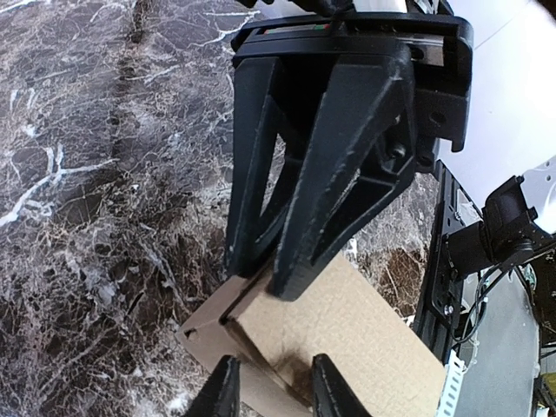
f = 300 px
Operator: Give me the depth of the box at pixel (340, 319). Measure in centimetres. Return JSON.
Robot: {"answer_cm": 10.8}
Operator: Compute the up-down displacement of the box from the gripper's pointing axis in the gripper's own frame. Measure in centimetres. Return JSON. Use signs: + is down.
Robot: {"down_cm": -0.4}
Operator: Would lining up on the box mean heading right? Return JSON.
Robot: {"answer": true}
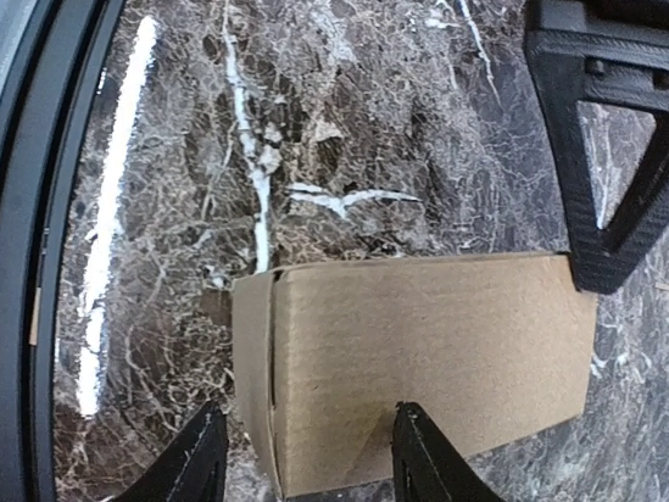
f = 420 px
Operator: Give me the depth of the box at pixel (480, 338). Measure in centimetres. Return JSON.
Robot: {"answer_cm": 10.3}
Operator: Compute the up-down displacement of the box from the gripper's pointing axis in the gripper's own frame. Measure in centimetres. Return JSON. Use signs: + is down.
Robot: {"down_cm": -1.2}
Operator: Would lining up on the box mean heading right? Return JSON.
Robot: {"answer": true}
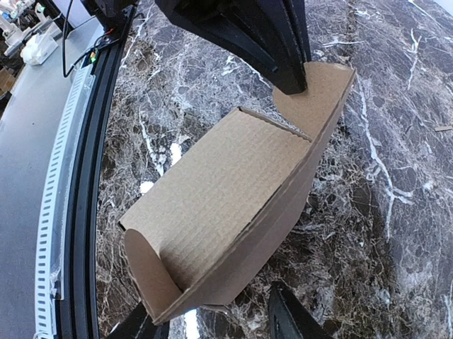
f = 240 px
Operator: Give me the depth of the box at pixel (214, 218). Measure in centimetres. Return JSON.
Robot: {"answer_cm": 11.5}
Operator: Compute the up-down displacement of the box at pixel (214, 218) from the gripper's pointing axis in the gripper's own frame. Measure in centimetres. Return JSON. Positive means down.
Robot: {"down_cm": -1.6}
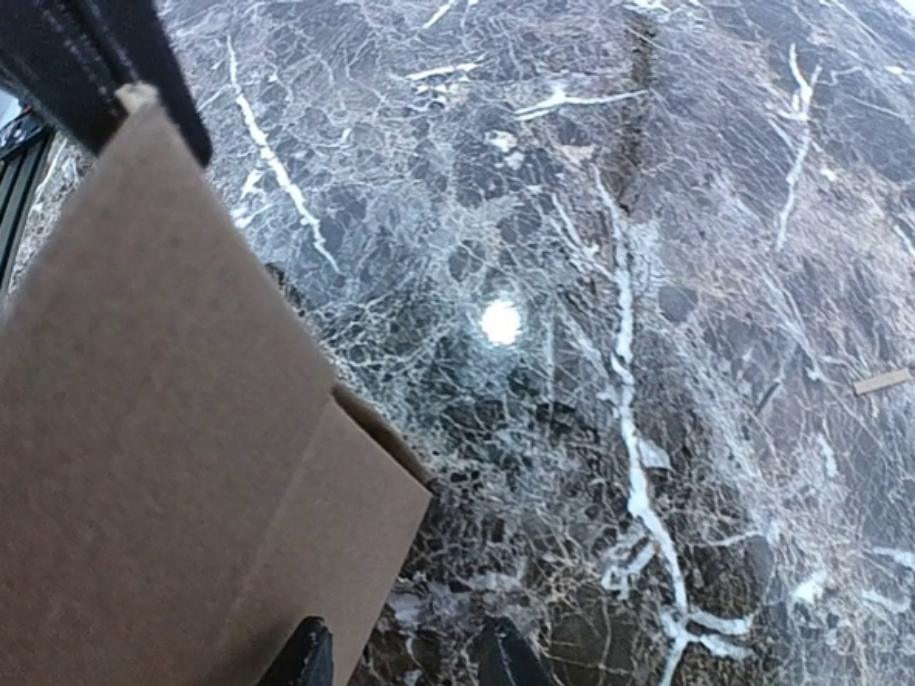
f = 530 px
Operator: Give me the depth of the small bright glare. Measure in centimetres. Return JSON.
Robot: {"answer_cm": 19.5}
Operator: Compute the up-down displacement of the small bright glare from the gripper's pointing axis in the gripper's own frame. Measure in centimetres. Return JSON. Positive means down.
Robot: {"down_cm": -2.1}
